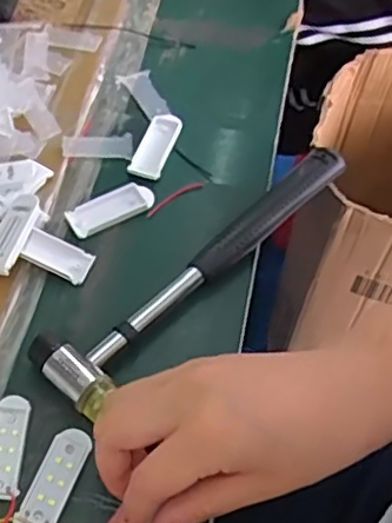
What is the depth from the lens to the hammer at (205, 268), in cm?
39.7
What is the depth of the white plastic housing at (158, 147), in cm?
45.0
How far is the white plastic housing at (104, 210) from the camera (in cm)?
42.6
